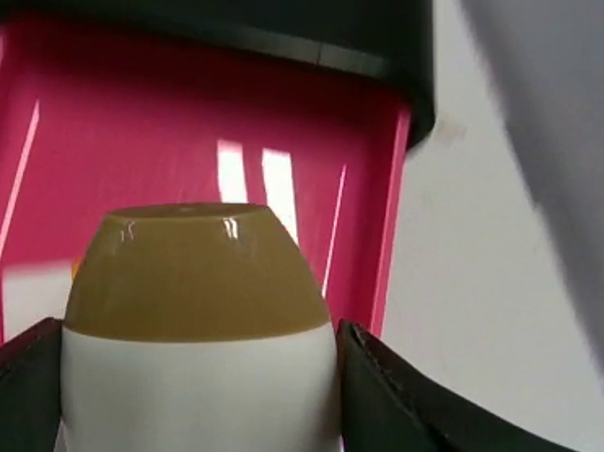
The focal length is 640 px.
Find the depth of the spot at pixel x=245, y=2. Give it in centimetres.
Answer: about 25 centimeters
What's the distance between the spot at pixel x=4, y=443 and the spot at pixel x=245, y=2? Give it in centimetres.
Answer: about 20 centimeters
Which one is deeper in the image, the spot at pixel x=354, y=356 or the spot at pixel x=204, y=38?
Answer: the spot at pixel x=204, y=38
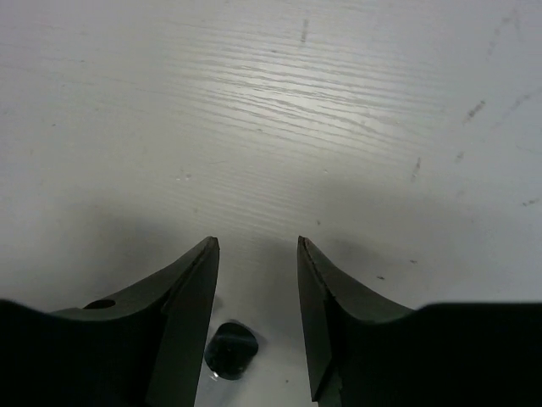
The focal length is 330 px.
Find the depth of the spot at pixel x=169, y=335. Give it in centimetres.
Answer: about 8 centimeters
What's the distance between the spot at pixel x=149, y=118 and the spot at pixel x=69, y=264? Give it in centimetres.
Answer: about 13 centimeters
Which one is deeper in the image, the spot at pixel x=185, y=385 or the spot at pixel x=136, y=124?
Answer: the spot at pixel x=136, y=124
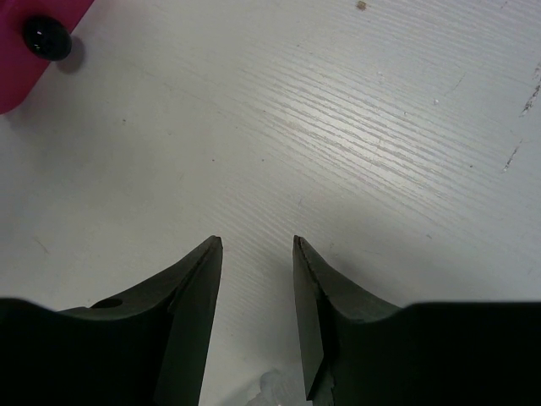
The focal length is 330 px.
Find the depth of the spot at pixel x=120, y=302. Give it in centimetres.
Answer: about 8 centimeters
What's the distance between the spot at pixel x=7, y=216 and the spot at pixel x=120, y=302? Give it in centimetres.
Answer: about 30 centimeters
Which one is deeper in the image, the spot at pixel x=7, y=216 or the spot at pixel x=417, y=204?
Answer: the spot at pixel x=7, y=216
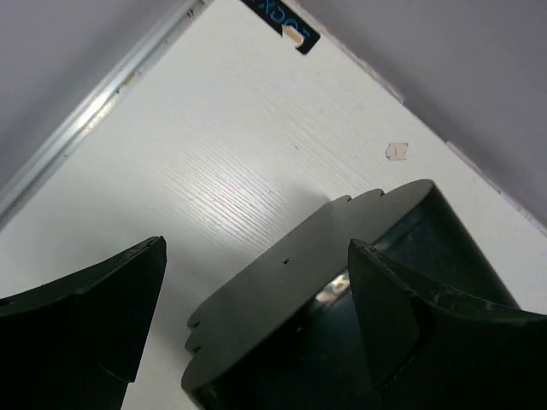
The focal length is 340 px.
Find the depth of the spot at pixel x=30, y=154. Give it in centimetres.
Answer: about 32 centimeters
What's the distance between the spot at pixel x=257, y=278 and the spot at pixel x=30, y=154? Give it in centimetres.
Answer: about 25 centimeters
Which one is deeper in the image, the spot at pixel x=243, y=288 or the spot at pixel x=308, y=379?
Answer: the spot at pixel x=243, y=288
